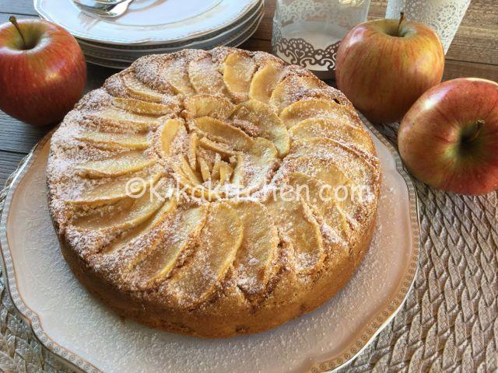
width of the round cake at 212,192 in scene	9 inches
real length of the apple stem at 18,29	1 inch
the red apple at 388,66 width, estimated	3 inches
